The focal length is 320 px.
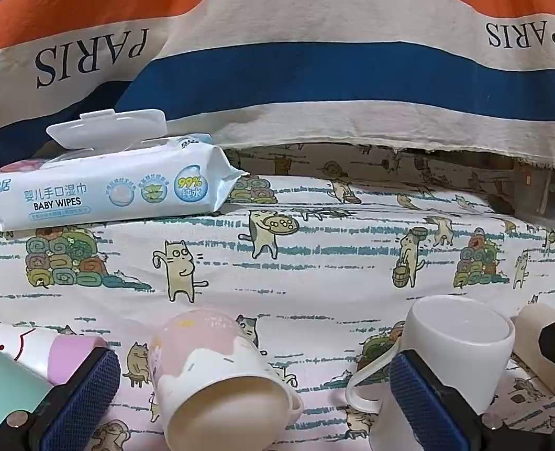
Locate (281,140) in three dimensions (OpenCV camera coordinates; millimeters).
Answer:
(5, -86, 318)

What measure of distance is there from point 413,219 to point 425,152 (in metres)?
0.222

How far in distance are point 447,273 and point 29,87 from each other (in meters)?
0.413

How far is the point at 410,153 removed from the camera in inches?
17.19

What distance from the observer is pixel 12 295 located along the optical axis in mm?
204

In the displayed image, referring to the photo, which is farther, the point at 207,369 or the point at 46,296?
the point at 46,296

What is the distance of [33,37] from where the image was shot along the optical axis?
0.162m

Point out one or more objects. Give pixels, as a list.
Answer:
- white mug [445,377]

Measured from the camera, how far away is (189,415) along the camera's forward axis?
198 millimetres

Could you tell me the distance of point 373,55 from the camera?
0.281m

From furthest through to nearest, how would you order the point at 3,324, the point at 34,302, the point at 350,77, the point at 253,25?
the point at 350,77 > the point at 253,25 > the point at 34,302 > the point at 3,324

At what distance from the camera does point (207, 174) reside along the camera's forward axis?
0.735ft

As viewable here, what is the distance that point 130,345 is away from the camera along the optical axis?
9.49 inches

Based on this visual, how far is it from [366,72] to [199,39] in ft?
0.530

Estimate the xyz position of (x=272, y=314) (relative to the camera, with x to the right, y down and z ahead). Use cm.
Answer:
(-0.4, 7.3, 25.9)

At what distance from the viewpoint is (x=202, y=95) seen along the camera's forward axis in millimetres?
283

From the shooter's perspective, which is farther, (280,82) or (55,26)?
(280,82)

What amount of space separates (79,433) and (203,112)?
284 mm
